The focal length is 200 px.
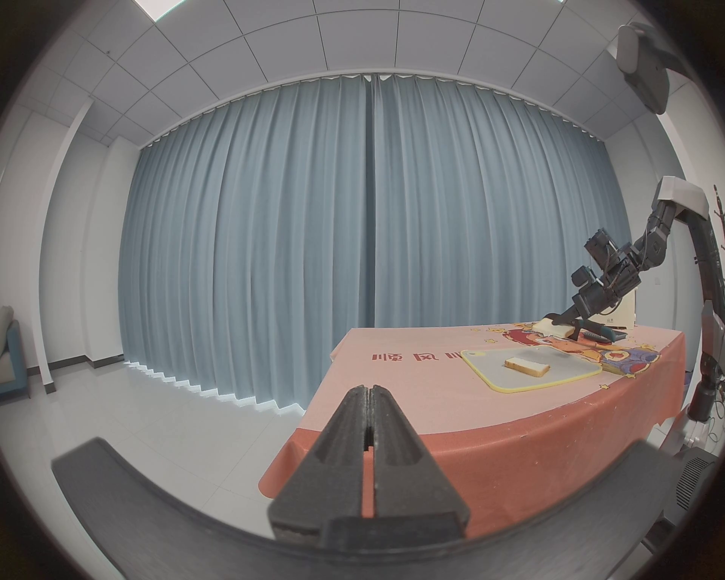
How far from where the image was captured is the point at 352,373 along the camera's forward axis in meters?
0.338

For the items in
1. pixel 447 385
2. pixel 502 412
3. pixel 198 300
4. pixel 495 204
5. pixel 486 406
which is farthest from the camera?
pixel 198 300

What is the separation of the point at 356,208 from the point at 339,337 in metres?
0.843

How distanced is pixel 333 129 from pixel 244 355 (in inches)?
73.31

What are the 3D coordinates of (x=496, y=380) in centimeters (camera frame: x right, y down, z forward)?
(21.4, 14.5, 26.1)

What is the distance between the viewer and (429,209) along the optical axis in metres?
1.228

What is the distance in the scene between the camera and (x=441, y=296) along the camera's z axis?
1204 millimetres

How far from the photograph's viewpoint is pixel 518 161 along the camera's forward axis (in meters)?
1.172

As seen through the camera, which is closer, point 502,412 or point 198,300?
point 502,412

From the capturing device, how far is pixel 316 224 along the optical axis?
125.5 cm

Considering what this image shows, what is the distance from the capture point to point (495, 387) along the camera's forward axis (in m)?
0.240

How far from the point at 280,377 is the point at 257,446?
509mm

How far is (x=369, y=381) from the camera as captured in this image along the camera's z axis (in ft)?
0.989

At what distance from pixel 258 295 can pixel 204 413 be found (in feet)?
3.423

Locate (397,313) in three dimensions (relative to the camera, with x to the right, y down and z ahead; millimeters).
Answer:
(217, 152, 1244)

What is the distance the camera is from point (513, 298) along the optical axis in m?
1.189

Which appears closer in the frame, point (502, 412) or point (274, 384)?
point (502, 412)

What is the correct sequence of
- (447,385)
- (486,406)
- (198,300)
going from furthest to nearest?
(198,300) > (447,385) > (486,406)

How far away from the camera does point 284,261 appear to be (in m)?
1.294

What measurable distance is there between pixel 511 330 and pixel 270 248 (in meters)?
1.422

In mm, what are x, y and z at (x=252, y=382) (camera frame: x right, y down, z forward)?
(-877, 734, 1346)

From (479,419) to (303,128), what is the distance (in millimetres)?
1894

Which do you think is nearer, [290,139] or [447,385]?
[447,385]
